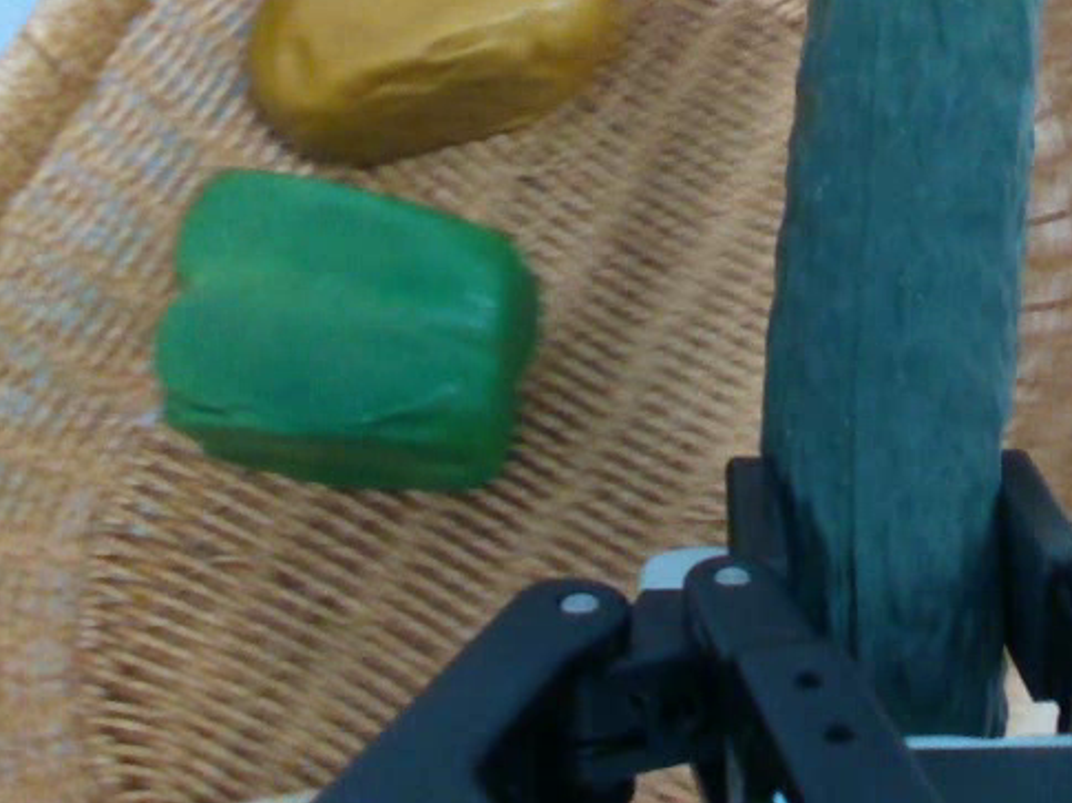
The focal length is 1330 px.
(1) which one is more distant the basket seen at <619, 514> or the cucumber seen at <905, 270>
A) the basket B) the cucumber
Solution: A
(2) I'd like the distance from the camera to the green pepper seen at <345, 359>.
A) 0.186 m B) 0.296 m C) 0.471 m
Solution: B
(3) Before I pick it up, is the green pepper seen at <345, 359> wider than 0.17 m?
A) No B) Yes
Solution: A
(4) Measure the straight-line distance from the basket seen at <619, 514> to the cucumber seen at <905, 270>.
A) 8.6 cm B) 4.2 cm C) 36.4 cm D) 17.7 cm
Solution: D
